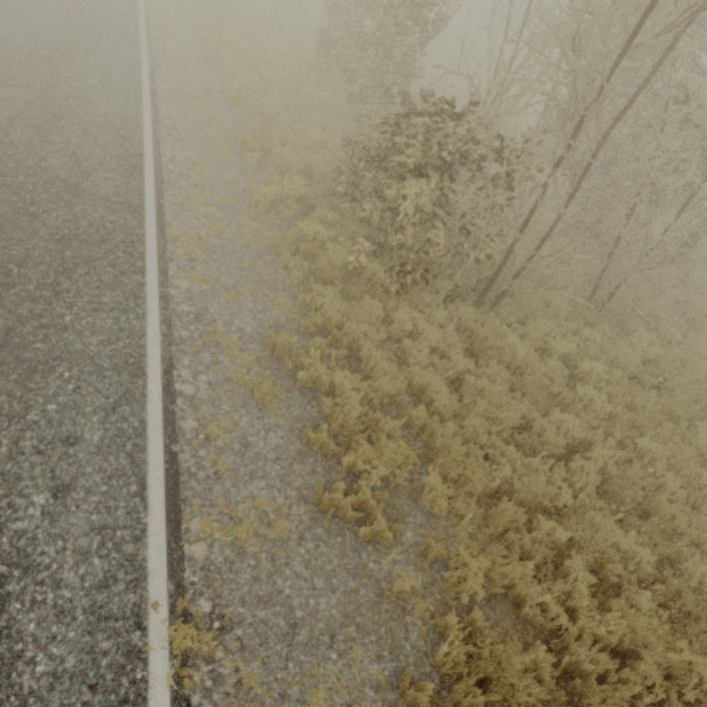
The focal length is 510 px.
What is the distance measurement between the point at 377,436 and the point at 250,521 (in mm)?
2035

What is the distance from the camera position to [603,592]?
7047 mm

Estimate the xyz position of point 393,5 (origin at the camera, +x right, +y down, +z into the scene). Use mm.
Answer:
(1024, -8898, 12110)

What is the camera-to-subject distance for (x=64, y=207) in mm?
7775

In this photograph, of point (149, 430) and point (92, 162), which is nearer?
point (149, 430)

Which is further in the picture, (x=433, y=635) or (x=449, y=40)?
(x=449, y=40)

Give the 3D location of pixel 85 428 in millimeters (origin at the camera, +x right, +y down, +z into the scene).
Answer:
(-2891, 778, 5653)

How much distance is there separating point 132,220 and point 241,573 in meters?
5.73

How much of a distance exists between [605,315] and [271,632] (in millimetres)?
9307

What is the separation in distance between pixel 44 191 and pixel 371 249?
18.4 ft

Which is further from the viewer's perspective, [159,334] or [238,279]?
[238,279]

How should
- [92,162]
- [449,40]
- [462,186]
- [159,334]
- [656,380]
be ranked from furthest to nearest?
[449,40], [656,380], [92,162], [462,186], [159,334]

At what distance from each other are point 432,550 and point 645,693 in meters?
2.63

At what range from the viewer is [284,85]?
45.7ft

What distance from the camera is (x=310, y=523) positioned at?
6.07 metres

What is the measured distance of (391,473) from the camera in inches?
270

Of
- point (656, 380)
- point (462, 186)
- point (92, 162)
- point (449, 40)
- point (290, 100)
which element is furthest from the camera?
point (449, 40)

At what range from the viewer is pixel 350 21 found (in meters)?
15.1

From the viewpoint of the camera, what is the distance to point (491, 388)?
26.0 ft

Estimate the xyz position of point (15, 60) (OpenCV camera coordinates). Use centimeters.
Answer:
(-722, -627, 1019)

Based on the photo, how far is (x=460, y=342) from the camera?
9.04 metres

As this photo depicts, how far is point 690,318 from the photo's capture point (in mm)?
12620

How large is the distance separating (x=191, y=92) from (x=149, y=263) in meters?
7.37
